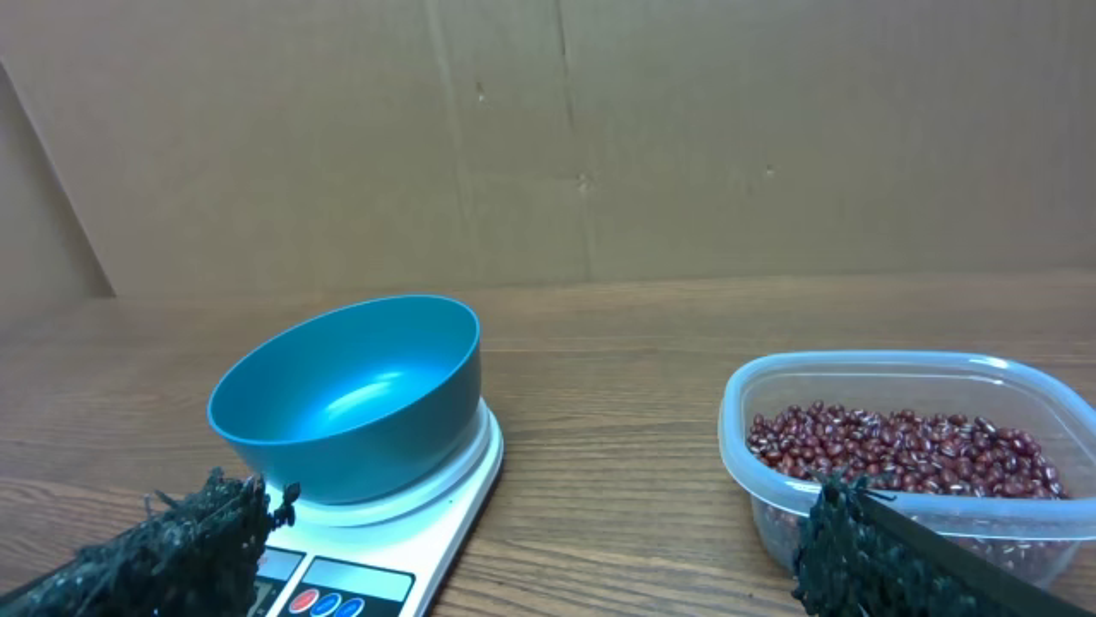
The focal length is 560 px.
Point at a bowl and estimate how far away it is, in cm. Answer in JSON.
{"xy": [345, 403], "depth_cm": 41.1}
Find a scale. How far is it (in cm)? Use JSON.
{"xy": [360, 563], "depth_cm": 30.4}
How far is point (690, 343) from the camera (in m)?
0.501
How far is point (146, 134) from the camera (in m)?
0.749
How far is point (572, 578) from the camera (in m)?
0.300
